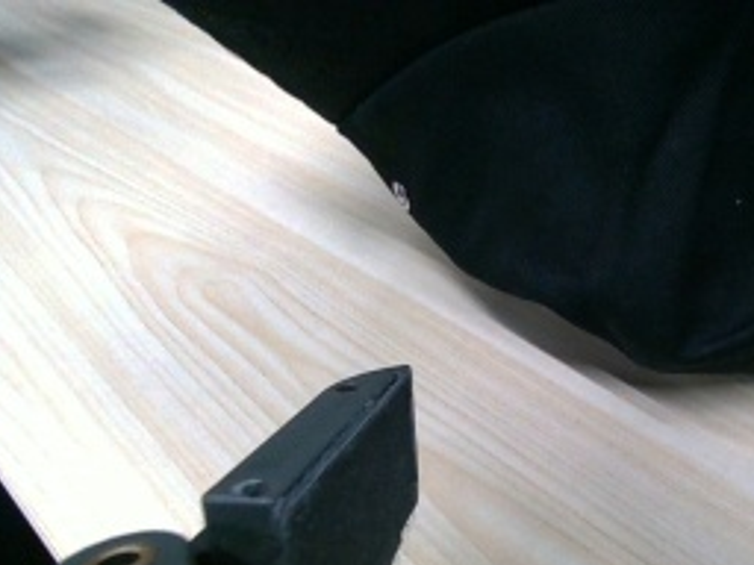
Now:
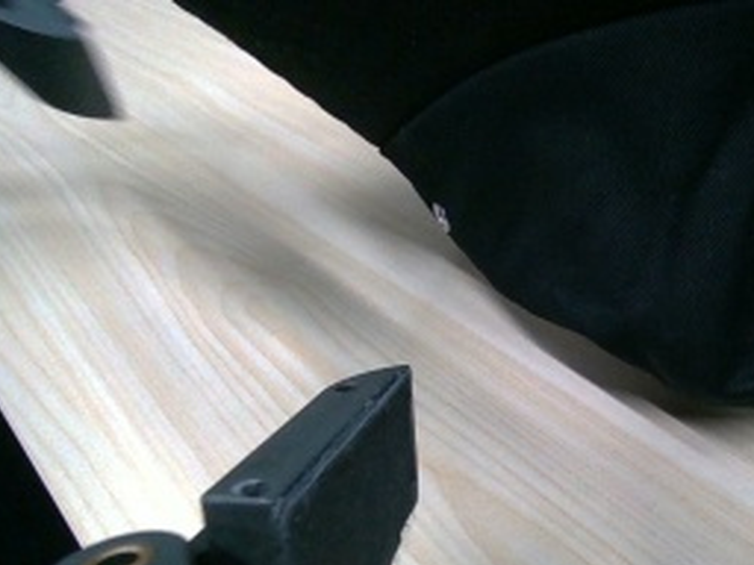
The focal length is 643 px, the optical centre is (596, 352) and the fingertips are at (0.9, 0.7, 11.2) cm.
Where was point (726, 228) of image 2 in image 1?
[678, 197]
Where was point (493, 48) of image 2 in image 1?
[446, 23]
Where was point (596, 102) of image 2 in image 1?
[550, 75]
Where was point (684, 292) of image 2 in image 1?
[639, 260]
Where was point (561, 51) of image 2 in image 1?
[513, 25]
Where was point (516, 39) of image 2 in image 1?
[469, 14]
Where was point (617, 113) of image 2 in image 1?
[570, 86]
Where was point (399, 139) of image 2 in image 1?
[356, 116]
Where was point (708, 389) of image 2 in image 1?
[665, 355]
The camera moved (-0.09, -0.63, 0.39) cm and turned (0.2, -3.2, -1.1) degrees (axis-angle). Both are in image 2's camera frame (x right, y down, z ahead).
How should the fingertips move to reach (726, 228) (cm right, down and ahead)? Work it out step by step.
In image 1: (678, 197)
Lens distortion: small
Corrected for the turn = (678, 197) rotated by (-0.2, 3.2, 1.1) degrees = (718, 200)
Disparity in y = 200 - 228 = -28 px
Pixels from centre = 200 - 352 = -152 px
Depth = (focal length * move down - pixels from centre * move ahead) / disparity = (643 * (-0.63) - (-152) * 0.39) / (-28) = (-405.09 - (-59.28)) / (-28) = -345.81 / (-28) = 12.4 cm
Right of the camera = (x - centre x) * depth / focal length = (726 - 596) * 12.4 / 643 = 2.5 cm
Down from the camera = (y - centre y) * depth / focal length = (228 - 352) * 12.4 / 643 = -2.4 cm
From the fingertips = (right, down, depth) - fingertips = (2.5, -2.4, 12.4) - (0.9, 0.7, 11.2) = (1.6, -3.1, 1.2) cm
Between the fingers? no
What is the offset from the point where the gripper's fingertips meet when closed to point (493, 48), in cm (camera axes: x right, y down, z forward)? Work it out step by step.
In image 1: (446, 23)
Lens distortion: small
Corrected for the turn = (446, 23) rotated by (-0.2, 3.2, 1.1) degrees = (490, 27)
Disparity in y = 27 - 48 = -21 px
Pixels from centre = 27 - 352 = -325 px
Depth = (focal length * move down - pixels from centre * move ahead) / disparity = (643 * (-0.63) - (-325) * 0.39) / (-21) = (-405.09 - (-126.75)) / (-21) = -278.34 / (-21) = 13.3 cm
Right of the camera = (x - centre x) * depth / focal length = (493 - 596) * 13.3 / 643 = -2.1 cm
Down from the camera = (y - centre y) * depth / focal length = (48 - 352) * 13.3 / 643 = -6.3 cm
From the fingertips = (right, down, depth) - fingertips = (-2.1, -6.3, 13.3) - (0.9, 0.7, 11.2) = (-3.0, -7.0, 2.1) cm
Between the fingers? no
